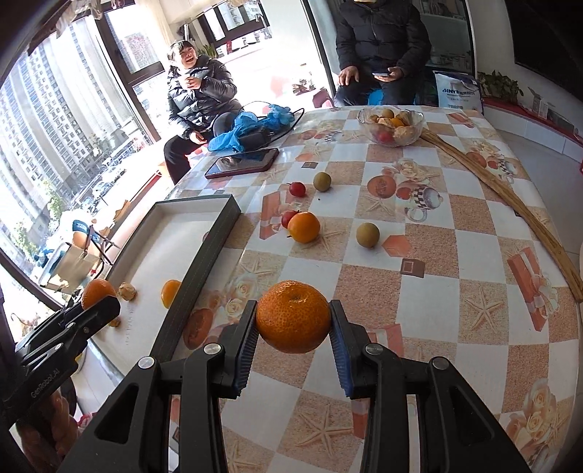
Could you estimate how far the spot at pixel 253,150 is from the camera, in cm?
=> About 46.8 cm.
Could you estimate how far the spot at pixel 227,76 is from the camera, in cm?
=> About 108.8 cm.
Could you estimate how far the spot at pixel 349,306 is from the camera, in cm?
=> About 20.1 cm.
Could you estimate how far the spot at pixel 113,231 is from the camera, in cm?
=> About 141.3 cm.
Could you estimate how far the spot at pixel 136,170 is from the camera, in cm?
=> About 181.6 cm.
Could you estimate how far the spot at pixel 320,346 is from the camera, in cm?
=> About 18.5 cm.
